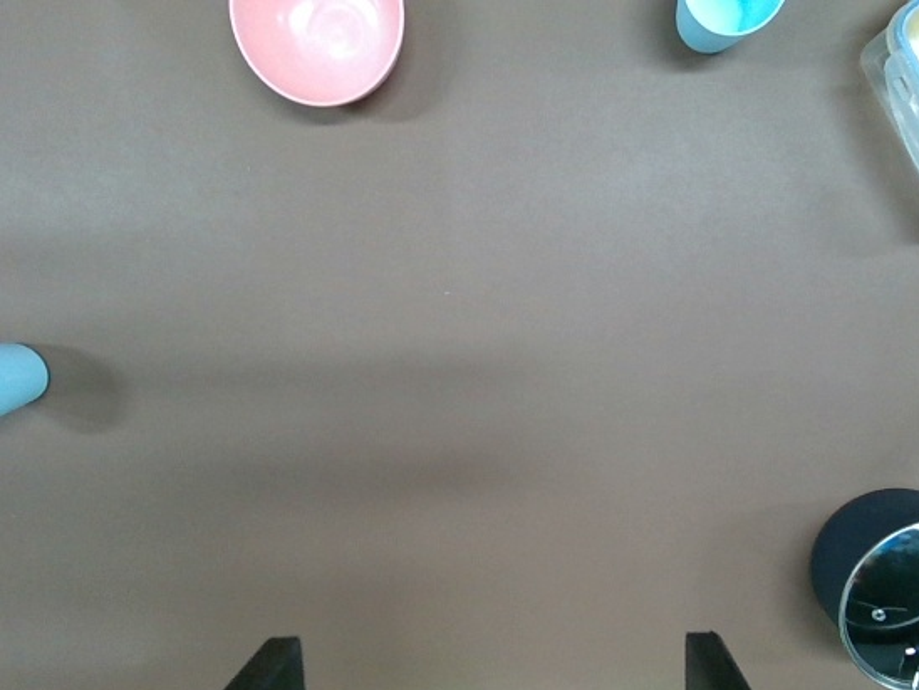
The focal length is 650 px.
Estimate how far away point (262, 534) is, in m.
0.657
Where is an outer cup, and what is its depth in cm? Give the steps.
Pixel: (24, 373)
Opposite edges: (24, 346), (24, 403)
Size in the image = 403 - 346 = 57 px
Actual size ≈ 5.3 cm
Distance = focal length × actual size / size in the image = 650 × 5.3 / 57 = 60.4 cm
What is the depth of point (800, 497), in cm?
63.1
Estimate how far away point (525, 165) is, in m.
0.565
